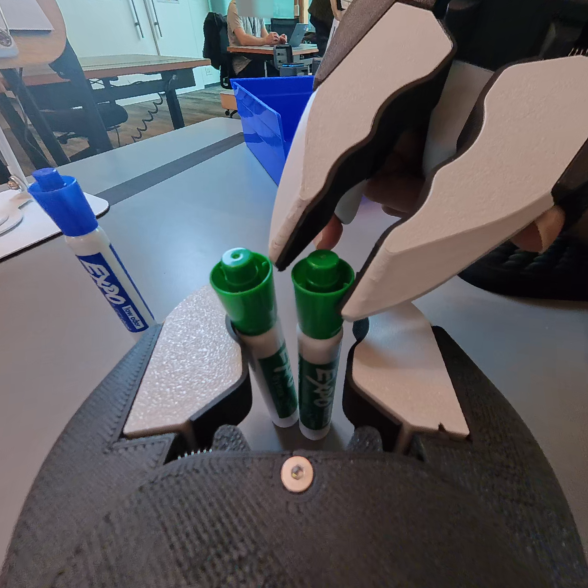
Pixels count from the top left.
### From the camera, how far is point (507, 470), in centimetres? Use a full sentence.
Seen from the camera, point (507, 470) lies at a depth of 5.4 cm.

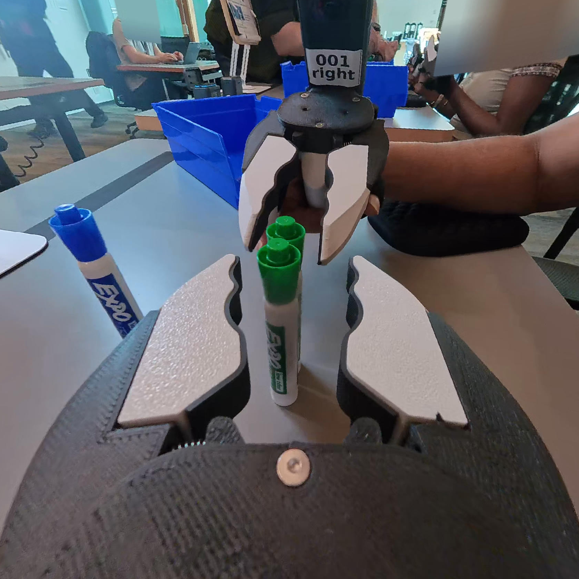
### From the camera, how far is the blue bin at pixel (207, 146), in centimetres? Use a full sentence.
Seen from the camera, the blue bin at pixel (207, 146) lies at a depth of 36.6 cm.

